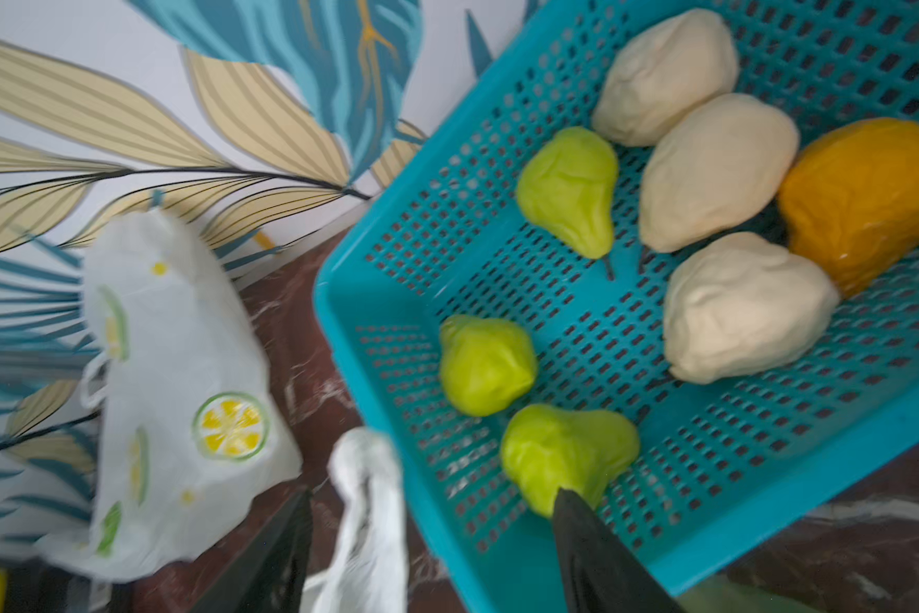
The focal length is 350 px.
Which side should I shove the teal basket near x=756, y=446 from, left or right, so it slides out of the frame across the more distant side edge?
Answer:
right
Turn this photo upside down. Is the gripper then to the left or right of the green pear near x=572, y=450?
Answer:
right
